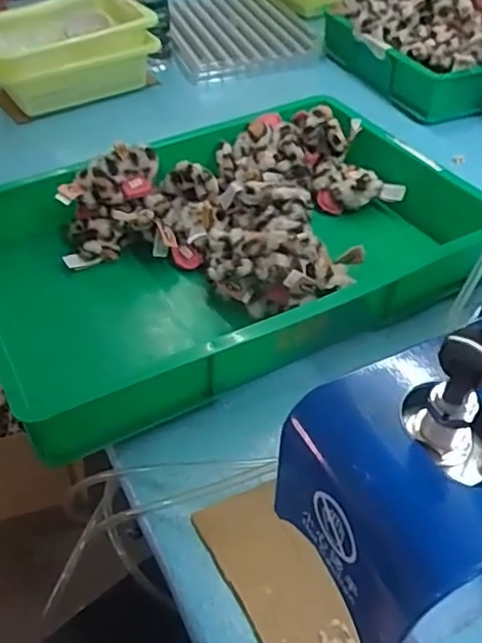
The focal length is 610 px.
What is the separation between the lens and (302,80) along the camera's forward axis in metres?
1.16

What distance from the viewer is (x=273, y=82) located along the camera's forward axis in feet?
3.81

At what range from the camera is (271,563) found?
1.549ft

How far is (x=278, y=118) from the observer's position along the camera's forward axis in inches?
32.59

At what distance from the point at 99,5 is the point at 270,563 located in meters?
1.06

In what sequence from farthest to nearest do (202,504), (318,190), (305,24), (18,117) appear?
(305,24), (18,117), (318,190), (202,504)

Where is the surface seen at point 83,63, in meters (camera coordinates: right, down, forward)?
(-0.269, -0.439, 1.040)

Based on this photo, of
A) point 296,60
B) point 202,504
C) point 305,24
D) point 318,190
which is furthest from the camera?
point 305,24

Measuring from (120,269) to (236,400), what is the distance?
9.82 inches

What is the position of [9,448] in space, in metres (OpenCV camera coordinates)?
(-0.421, 0.232, 1.081)

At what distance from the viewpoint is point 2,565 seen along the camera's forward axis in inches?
46.44

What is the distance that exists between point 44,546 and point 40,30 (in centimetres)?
98.4

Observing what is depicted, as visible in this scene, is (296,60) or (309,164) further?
(296,60)

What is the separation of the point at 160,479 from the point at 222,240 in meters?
0.30

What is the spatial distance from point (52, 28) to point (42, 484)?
2.809ft

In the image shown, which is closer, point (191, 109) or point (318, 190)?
point (318, 190)

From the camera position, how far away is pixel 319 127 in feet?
2.67

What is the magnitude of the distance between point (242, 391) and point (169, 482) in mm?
121

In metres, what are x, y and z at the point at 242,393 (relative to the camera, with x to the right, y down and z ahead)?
(0.001, 0.072, 0.598)

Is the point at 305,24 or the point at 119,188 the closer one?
the point at 119,188

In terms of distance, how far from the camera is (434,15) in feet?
3.42

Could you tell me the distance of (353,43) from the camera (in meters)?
1.12

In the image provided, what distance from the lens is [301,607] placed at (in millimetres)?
447
